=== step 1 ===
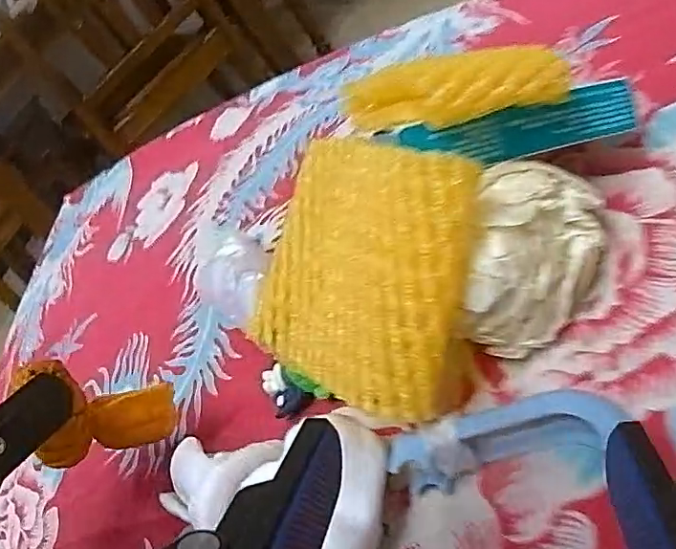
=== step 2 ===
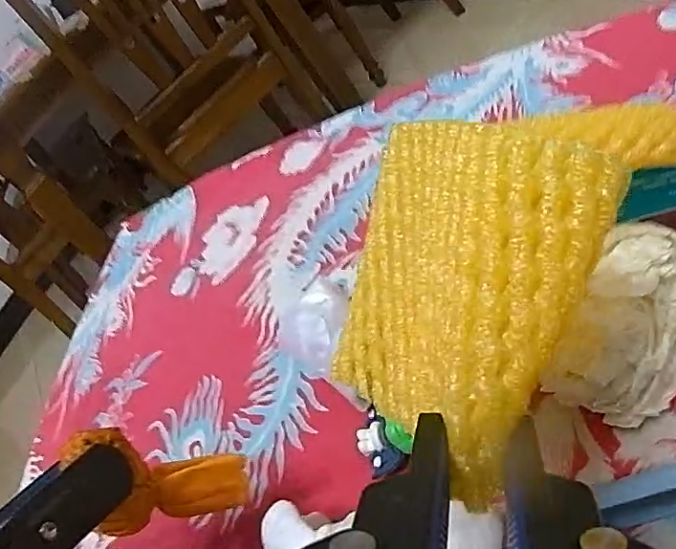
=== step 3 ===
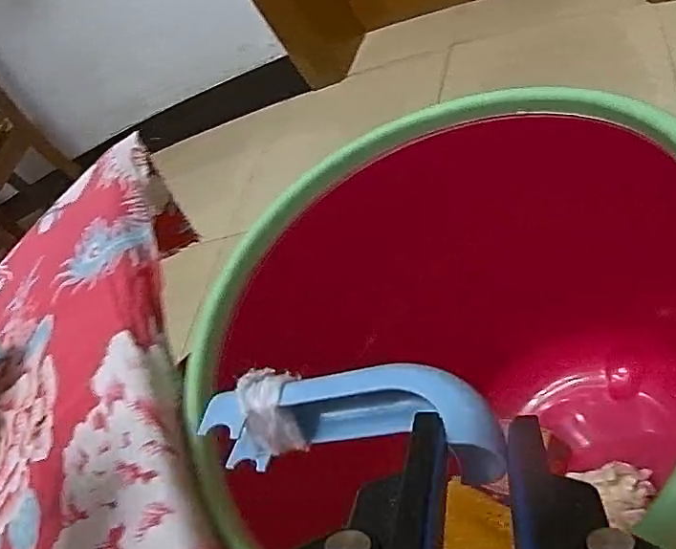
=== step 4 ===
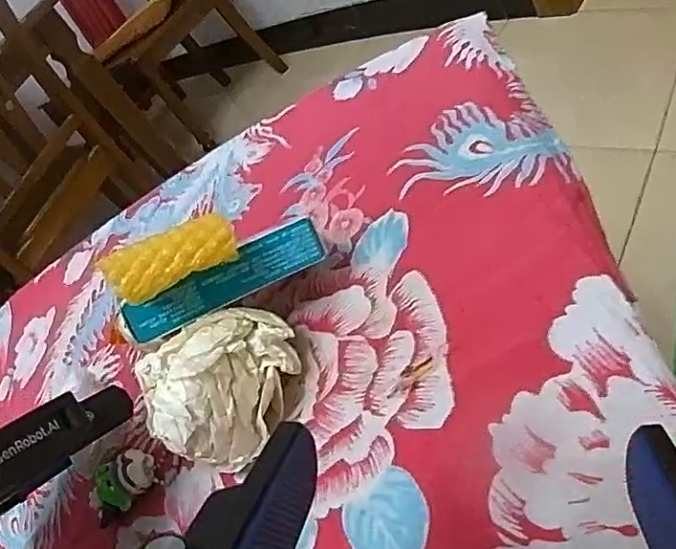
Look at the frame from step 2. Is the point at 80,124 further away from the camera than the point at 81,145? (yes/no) yes
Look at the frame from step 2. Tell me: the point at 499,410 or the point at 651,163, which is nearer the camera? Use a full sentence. Measured from the camera, the closer of the point at 499,410 and the point at 651,163 is the point at 499,410.
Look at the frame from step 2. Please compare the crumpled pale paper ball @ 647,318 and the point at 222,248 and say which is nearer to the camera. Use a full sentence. Between the crumpled pale paper ball @ 647,318 and the point at 222,248, the one closer to the camera is the crumpled pale paper ball @ 647,318.
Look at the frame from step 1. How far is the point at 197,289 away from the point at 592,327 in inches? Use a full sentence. Going straight from the point at 197,289 to the point at 592,327 covers 7 inches.
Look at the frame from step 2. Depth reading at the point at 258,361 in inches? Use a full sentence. The point at 258,361 is at a depth of 12 inches.
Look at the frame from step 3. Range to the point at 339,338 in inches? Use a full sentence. Looking through the camera, the point at 339,338 is about 13 inches away.
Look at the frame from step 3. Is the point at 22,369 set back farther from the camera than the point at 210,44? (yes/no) no
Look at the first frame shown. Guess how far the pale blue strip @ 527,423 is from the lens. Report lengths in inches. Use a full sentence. Looking through the camera, the pale blue strip @ 527,423 is about 6 inches away.
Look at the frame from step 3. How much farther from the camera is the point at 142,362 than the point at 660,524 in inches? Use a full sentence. Relative to the point at 660,524, the point at 142,362 is further back by 6 inches.
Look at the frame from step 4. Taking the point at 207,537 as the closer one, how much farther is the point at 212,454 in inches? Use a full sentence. Seen from the camera, the point at 212,454 lies further off than the point at 207,537 by about 5 inches.
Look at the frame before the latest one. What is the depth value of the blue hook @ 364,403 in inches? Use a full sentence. The camera depth at the blue hook @ 364,403 is 5 inches.
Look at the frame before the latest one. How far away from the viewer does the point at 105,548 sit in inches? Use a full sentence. The image puts the point at 105,548 at a depth of 8 inches.
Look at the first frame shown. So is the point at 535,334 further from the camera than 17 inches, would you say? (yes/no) no
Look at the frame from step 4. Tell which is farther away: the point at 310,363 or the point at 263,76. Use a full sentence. Depth comparison of the point at 310,363 and the point at 263,76: the farther is the point at 263,76.
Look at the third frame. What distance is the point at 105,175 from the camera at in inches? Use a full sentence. Looking through the camera, the point at 105,175 is about 17 inches away.
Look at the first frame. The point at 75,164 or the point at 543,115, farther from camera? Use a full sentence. Between the point at 75,164 and the point at 543,115, the more distant from the lens is the point at 75,164.
